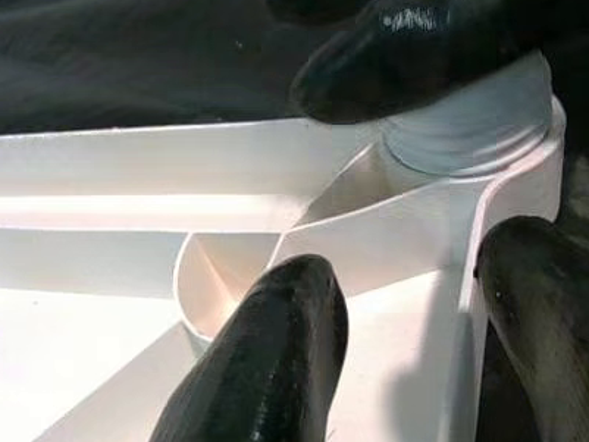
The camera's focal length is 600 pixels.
Operator: Give me the range from the camera to the point at (207, 413). (in centimetres)
Robot: 6.3 centimetres
Operator: Which is farther from the spot the photo was taken from, the point at (395, 404) or the point at (204, 71)?
Robot: the point at (204, 71)
Operator: distance camera the point at (410, 207)
(in centimetres)
Robot: 15.0 centimetres
Operator: What's the depth to the point at (332, 278) (centimetres)?
Robot: 9.7 centimetres
Operator: What's the z-distance of the point at (3, 356) from the camera (centimetres)?
Robot: 21.0 centimetres
